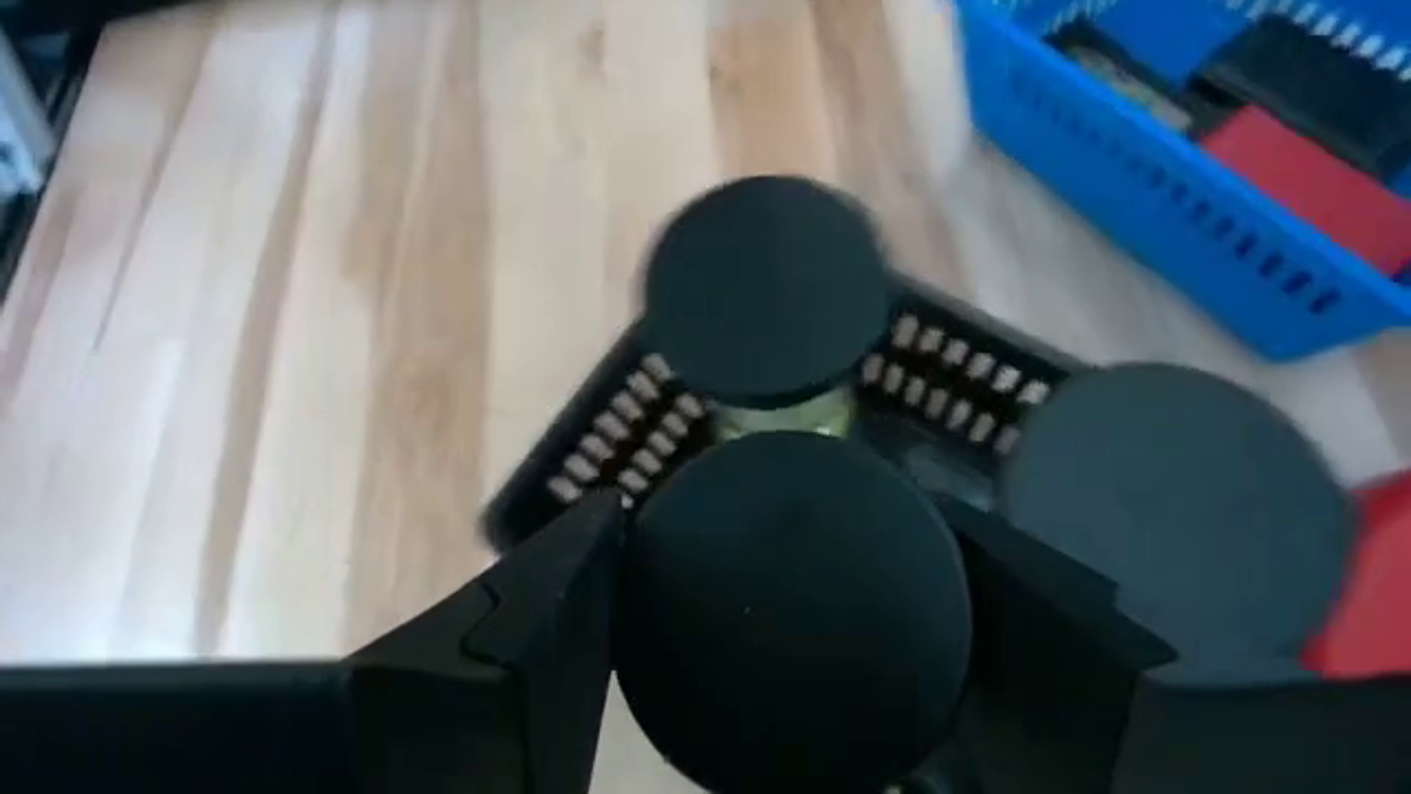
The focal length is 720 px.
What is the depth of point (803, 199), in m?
0.137
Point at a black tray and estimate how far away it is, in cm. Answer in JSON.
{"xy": [576, 451], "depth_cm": 18.3}
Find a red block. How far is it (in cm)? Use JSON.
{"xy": [1301, 164], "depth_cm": 20.6}
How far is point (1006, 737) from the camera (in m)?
0.081
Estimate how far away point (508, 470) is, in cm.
23.9
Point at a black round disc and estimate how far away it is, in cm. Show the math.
Location: (783, 576)
Edges: (618, 614), (971, 614)
Size in pixels = 971 - 618 = 353 px
Physical size ≈ 4.3 cm
Depth = focal length × physical size / size in pixels = 720 × 4.3 / 353 = 8.8 cm
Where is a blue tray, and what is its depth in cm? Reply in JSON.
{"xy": [1147, 177], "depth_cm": 19.4}
